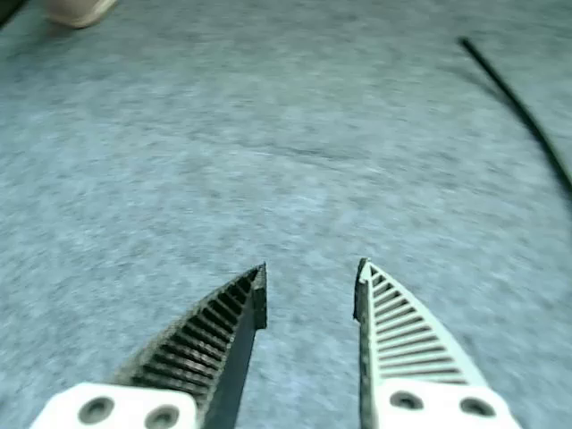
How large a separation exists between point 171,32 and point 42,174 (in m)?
0.15

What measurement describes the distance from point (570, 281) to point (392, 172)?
3.59 inches

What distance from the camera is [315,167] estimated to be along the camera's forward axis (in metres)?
0.23

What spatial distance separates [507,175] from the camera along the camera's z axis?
195mm

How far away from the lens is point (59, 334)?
215mm

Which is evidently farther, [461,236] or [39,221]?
[39,221]

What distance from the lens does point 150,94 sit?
293mm

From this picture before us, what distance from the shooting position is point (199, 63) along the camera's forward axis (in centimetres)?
29.7

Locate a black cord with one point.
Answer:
(528,121)

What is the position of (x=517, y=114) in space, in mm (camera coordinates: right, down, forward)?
(120, -52, 209)

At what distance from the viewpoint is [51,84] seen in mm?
332

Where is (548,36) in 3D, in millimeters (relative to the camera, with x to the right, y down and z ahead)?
(149, -102, 228)

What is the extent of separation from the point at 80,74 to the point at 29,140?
0.226 ft

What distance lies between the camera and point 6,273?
0.24m

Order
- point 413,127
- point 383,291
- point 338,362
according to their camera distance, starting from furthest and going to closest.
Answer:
point 413,127 → point 338,362 → point 383,291

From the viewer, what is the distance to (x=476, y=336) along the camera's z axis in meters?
0.17

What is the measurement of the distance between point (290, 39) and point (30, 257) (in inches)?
8.68
